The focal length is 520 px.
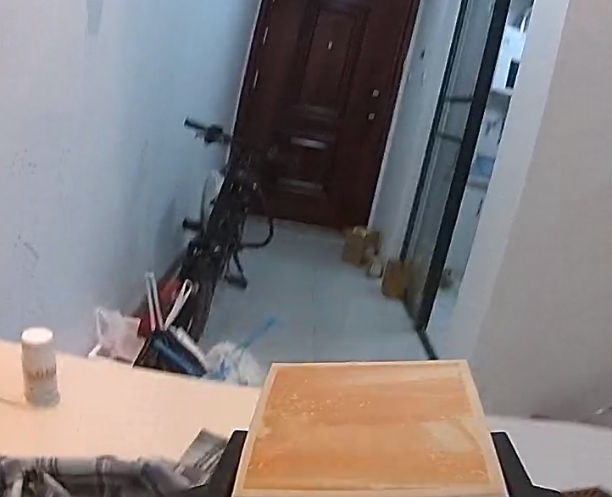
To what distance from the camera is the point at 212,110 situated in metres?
3.015

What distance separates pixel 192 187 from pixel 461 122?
151.3 cm

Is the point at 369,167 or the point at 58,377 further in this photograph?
the point at 369,167

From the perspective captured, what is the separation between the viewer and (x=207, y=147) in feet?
10.168

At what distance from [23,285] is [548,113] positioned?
1.487 m

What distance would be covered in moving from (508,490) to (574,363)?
5.945ft

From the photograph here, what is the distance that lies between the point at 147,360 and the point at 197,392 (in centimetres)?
104.8

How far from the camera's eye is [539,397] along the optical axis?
165.7 centimetres

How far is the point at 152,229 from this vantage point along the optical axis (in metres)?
2.230

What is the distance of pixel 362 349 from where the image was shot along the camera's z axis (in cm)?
235.4

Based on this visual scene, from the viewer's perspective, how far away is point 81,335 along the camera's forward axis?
4.954ft

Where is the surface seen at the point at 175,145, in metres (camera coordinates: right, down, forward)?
(-0.610, -0.482, 2.340)

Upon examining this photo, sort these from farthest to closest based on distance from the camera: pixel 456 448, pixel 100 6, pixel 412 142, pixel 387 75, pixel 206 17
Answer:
pixel 387 75 > pixel 412 142 > pixel 206 17 > pixel 100 6 > pixel 456 448

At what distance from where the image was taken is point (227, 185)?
95.23 inches

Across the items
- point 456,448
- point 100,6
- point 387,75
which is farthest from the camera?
point 387,75

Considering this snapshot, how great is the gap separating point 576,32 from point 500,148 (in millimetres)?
501

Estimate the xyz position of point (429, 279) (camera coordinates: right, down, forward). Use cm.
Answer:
(64.7, 15.9, 269.1)

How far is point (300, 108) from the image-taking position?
4.006 m

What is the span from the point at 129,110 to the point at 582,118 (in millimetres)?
1439

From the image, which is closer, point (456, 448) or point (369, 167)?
point (456, 448)

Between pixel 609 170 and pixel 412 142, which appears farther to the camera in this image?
pixel 412 142

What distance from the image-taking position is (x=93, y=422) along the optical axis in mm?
396

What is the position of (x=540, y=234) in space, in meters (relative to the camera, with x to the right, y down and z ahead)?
(0.721, -0.055, 1.504)
